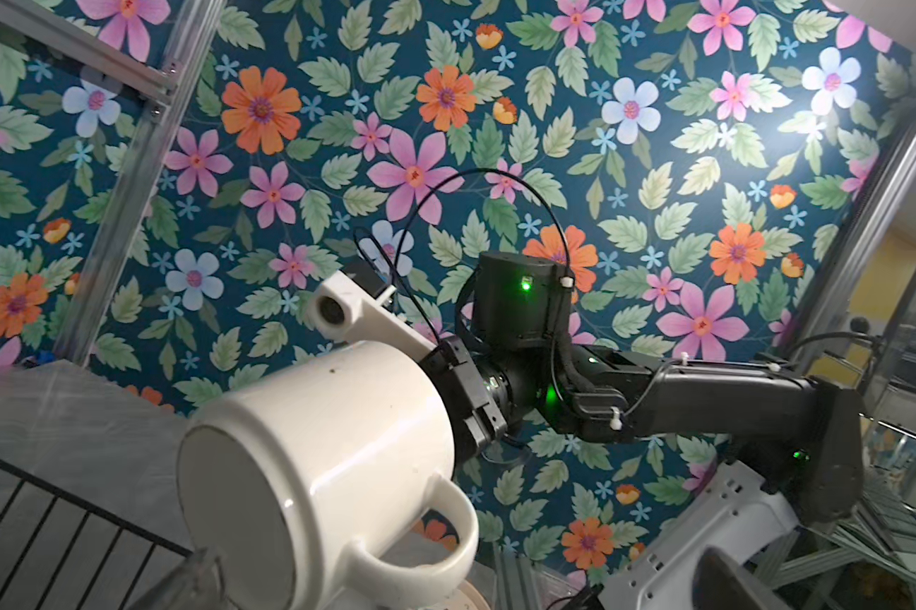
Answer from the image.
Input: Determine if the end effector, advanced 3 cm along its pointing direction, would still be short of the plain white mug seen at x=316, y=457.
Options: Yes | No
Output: Yes
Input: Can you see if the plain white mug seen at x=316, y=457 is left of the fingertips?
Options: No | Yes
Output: Yes
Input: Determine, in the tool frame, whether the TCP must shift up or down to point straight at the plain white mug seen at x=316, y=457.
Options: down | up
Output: down
